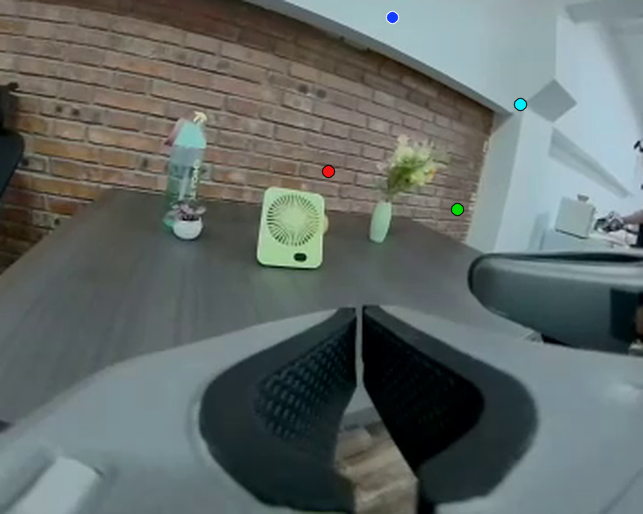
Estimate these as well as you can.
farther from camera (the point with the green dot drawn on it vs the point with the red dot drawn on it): the point with the green dot drawn on it
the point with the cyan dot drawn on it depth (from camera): 1066 millimeters
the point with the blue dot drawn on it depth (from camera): 695 millimeters
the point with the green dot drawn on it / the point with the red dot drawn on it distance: 823 millimeters
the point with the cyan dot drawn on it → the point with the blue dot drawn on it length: 923 millimeters
